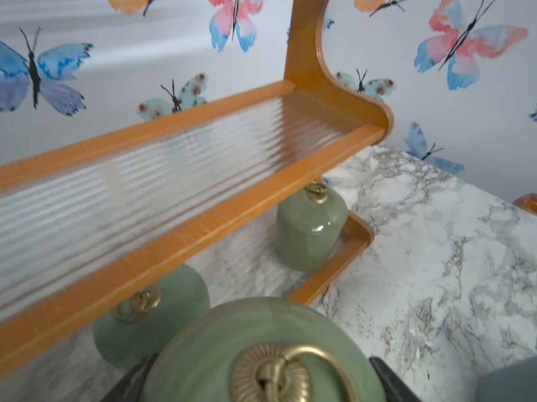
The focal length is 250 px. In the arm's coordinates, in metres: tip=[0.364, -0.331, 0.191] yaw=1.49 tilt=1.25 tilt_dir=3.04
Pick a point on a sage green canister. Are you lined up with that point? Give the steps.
Sage green canister: pixel (312, 213)
Where the gripper would land, going straight down: (256, 367)
Gap right in the picture ≈ 0.064 m
Gap up in the picture ≈ 0.160 m
Picture right, in the arm's axes = (cos(yaw), sin(yaw)) = (cos(1.49), sin(1.49)) = (0.081, 0.997)
Picture up, in the arm's axes = (-sin(yaw), cos(yaw)) = (-0.997, 0.081)
Move = gap right × picture right + gap up × picture up = 0.064 × (0.081, 0.997) + 0.160 × (-0.997, 0.081) = (-0.154, 0.077) m
New position = tip + move = (0.364, -0.331) + (-0.154, 0.077) = (0.210, -0.254) m
Length of the move = √((-0.154)² + 0.077²) = 0.172 m
Lined up (within 0.02 m)? 0.172 ≥ 0.02, so no
